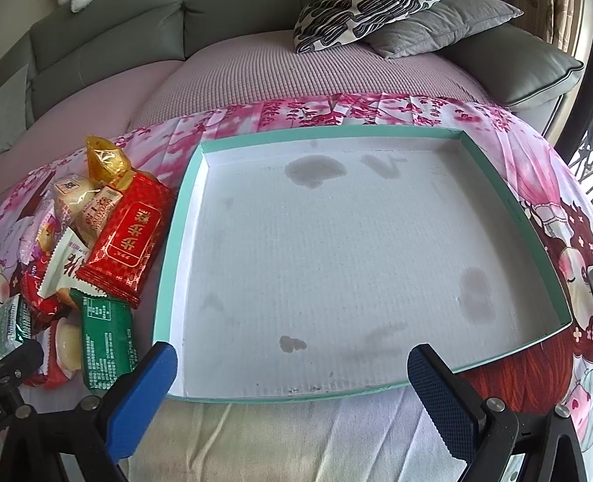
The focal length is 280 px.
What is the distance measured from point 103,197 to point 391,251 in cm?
26.4

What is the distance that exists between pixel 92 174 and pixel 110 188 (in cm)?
6.4

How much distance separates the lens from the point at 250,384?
0.501ft

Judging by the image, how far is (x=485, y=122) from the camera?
315mm

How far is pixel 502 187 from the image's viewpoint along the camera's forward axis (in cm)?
20.8

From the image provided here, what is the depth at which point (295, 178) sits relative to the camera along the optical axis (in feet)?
0.833

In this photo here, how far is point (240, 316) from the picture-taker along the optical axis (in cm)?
17.9

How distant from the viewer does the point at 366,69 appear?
41.6cm

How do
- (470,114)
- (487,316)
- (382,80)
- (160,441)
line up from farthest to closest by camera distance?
(382,80), (470,114), (487,316), (160,441)

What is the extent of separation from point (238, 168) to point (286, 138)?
57 mm

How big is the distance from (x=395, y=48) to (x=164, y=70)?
0.670 meters

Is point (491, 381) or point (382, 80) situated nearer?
point (491, 381)

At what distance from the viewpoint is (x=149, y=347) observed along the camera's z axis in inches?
6.71

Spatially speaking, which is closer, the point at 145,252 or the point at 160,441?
the point at 160,441

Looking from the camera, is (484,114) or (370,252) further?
(484,114)

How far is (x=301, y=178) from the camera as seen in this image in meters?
0.254

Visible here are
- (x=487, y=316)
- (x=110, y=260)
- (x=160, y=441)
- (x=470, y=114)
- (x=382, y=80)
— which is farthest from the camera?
(x=382, y=80)

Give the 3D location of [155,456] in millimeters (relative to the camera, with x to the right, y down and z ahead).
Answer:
(-92, 138, 121)

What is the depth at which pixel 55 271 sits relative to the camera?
169 mm

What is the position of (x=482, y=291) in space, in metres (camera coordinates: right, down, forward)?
(0.142, 0.035, 0.175)

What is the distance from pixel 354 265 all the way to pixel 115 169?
270 millimetres

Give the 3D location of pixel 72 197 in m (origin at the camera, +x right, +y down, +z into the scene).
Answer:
(-0.248, -0.055, 0.233)

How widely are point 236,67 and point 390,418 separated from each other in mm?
565
